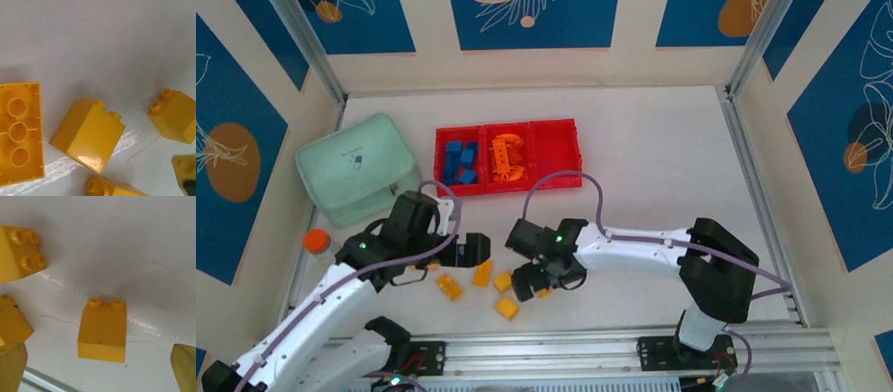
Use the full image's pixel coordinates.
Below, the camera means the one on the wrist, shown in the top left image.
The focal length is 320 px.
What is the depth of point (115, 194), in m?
0.220
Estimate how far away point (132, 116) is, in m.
0.266
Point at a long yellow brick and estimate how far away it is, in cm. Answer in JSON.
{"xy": [17, 132], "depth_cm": 20.5}
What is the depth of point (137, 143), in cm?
26.7
